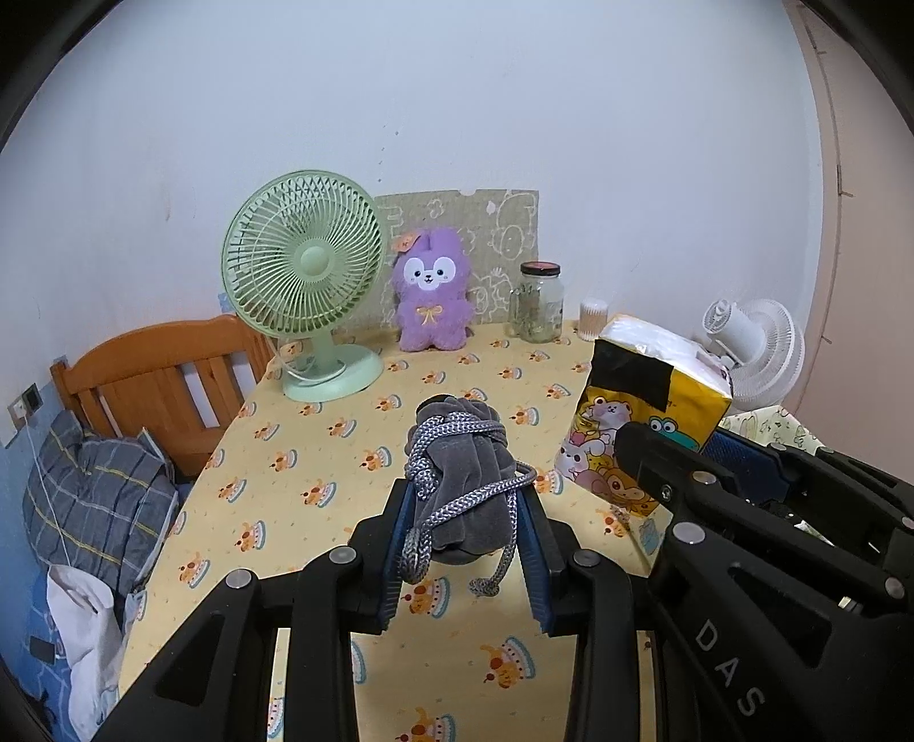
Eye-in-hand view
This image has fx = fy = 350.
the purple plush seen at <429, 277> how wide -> Close to 125mm.
